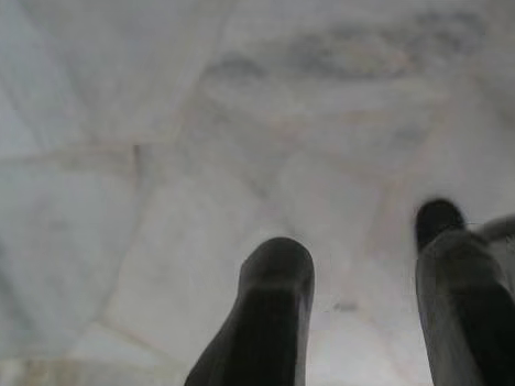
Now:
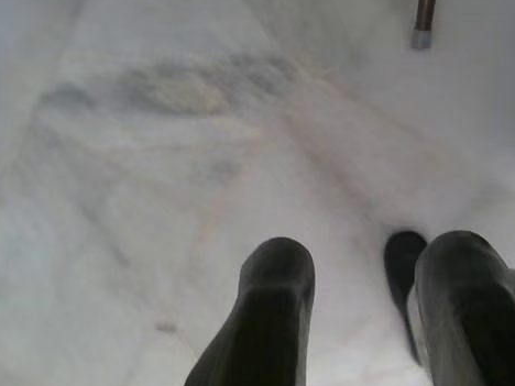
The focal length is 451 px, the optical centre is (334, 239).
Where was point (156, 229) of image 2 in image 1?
[334, 202]
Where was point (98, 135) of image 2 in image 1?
[268, 106]
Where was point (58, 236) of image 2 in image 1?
[226, 215]
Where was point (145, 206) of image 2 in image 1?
[321, 178]
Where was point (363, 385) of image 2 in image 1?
out of view
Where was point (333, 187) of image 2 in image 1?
out of view
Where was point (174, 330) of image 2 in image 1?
[354, 309]
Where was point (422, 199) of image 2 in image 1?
out of view
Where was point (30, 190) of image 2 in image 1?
[194, 168]
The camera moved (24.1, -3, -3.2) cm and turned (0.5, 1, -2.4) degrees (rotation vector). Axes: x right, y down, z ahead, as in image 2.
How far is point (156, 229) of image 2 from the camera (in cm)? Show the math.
Same point in image 1: (334, 202)
Lens distortion: small
Corrected for the turn = (334, 202) rotated by (-0.5, -1, 2.4) degrees = (328, 206)
Disparity in x = 328 - 156 = 172 px
Pixels from centre = 328 - 334 = -6 px
Depth = (focal length * move right - pixels from centre * move ahead) / disparity = (451 * 24.1 - (-6) * (-3.2)) / 172 = (10869.1 - 19.2) / 172 = 10849.9 / 172 = 63.1 cm
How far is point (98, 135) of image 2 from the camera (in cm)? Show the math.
Same point in image 1: (268, 106)
Lens distortion: small
Corrected for the turn = (268, 106) rotated by (-0.5, -1, 2.4) degrees = (266, 107)
Disparity in x = 266 - 98 = 168 px
Pixels from centre = 266 - 334 = -68 px
Depth = (focal length * move right - pixels from centre * move ahead) / disparity = (451 * 24.1 - (-68) * (-3.2)) / 168 = (10869.1 - 217.6) / 168 = 10651.5 / 168 = 63.4 cm
